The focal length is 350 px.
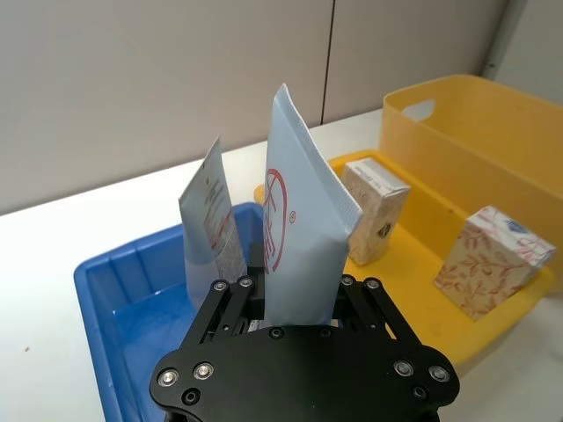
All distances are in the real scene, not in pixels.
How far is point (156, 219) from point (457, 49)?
2.088ft

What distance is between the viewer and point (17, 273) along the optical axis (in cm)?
35.3

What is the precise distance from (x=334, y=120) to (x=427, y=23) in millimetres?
221

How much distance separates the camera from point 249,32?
426mm

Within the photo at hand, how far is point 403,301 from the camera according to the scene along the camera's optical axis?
33.9 cm

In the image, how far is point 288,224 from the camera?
0.117 metres

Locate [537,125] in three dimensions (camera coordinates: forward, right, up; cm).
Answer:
(44.1, 33.1, 11.1)

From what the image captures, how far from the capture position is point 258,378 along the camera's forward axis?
0.101 metres

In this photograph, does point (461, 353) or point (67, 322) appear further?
point (67, 322)

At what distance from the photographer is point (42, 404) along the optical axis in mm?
268

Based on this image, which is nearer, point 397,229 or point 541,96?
point 397,229

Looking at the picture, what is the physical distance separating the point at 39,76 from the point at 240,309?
345mm

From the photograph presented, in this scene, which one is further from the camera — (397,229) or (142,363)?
(397,229)

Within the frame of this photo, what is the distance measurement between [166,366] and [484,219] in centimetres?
27.3

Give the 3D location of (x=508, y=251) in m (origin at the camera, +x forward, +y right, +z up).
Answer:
(0.266, 0.176, -0.031)

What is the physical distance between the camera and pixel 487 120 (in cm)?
48.7

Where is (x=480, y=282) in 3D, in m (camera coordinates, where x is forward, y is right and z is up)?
(0.300, 0.175, -0.062)

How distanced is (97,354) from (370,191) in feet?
0.821

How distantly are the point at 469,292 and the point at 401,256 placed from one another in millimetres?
80

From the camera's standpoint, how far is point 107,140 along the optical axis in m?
0.417

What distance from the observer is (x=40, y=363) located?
0.954 feet

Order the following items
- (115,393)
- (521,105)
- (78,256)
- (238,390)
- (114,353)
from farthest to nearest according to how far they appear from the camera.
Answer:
(521,105) → (78,256) → (114,353) → (115,393) → (238,390)

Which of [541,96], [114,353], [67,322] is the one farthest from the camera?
[541,96]
